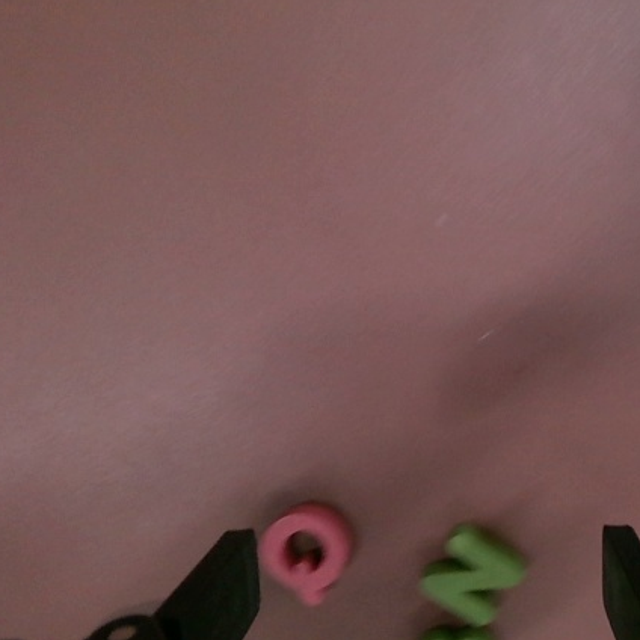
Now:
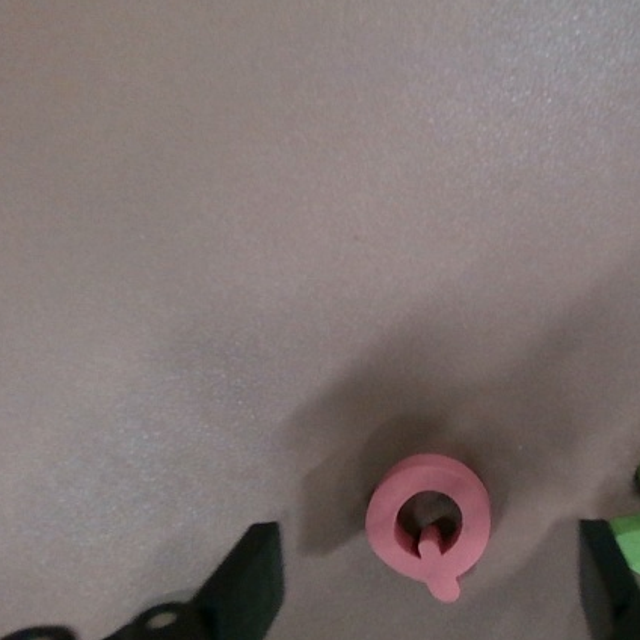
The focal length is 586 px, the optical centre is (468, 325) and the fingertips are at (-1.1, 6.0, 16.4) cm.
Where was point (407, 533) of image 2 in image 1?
[290, 556]
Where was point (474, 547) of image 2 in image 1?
[333, 571]
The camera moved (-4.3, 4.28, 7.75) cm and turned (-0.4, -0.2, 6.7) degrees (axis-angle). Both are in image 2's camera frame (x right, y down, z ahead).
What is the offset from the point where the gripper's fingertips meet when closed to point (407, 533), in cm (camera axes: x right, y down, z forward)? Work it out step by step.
Match in image 1: (290, 556)
Lens distortion: small
Corrected for the turn = (290, 556) rotated by (0.4, 0.2, -6.7) degrees = (321, 570)
Disparity in x = 321 - 407 = -86 px
Pixels from centre = 321 - 468 = -147 px
Depth = (focal length * move right - pixels from centre * move ahead) / disparity = (586 * (-4.3) - (-147) * 7.75) / (-86) = (-2519.8 - (-1139.25)) / (-86) = -1380.55 / (-86) = 16.1 cm
Right of the camera = (x - centre x) * depth / focal length = (407 - 468) * 16.1 / 586 = -1.7 cm
Down from the camera = (y - centre y) * depth / focal length = (533 - 325) * 16.1 / 586 = 5.7 cm
Offset = (right, down, depth) - fingertips = (-1.7, 5.7, 16.1) - (-1.1, 6.0, 16.4) = (-0.6, -0.3, -0.3) cm
Would the fingertips close on that exact spot? yes
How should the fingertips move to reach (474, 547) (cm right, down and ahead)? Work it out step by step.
Match in image 1: (333, 571)
Lens distortion: small
Corrected for the turn = (333, 571) rotated by (0.4, 0.2, -6.7) degrees = (365, 580)
Disparity in x = 365 - 474 = -109 px
Pixels from centre = 365 - 468 = -103 px
Depth = (focal length * move right - pixels from centre * move ahead) / disparity = (586 * (-4.3) - (-103) * 7.75) / (-109) = (-2519.8 - (-798.25)) / (-109) = -1721.55 / (-109) = 15.8 cm
Right of the camera = (x - centre x) * depth / focal length = (474 - 468) * 15.8 / 586 = 0.2 cm
Down from the camera = (y - centre y) * depth / focal length = (547 - 325) * 15.8 / 586 = 6.0 cm
Offset = (right, down, depth) - fingertips = (0.2, 6.0, 15.8) - (-1.1, 6.0, 16.4) = (1.3, 0.0, -0.6) cm
Would the fingertips close on that exact spot? yes
